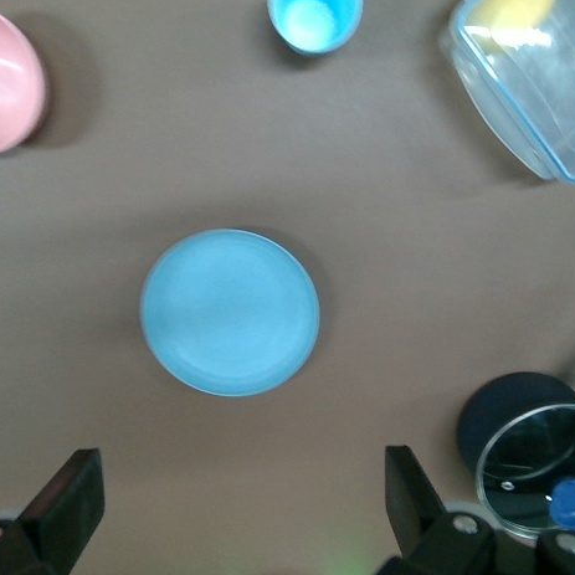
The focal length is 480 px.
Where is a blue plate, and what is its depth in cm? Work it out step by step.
Position in the image: (229, 307)
Endpoints: (140, 312), (318, 312)
Span in pixels = 318 - 140 = 178 px
Actual span ~ 20.7 cm
Depth = focal length * actual span / span in pixels = 480 * 20.7 / 178 = 55.8 cm
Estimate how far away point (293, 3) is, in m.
0.470
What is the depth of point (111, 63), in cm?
49.9
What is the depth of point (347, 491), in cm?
63.1
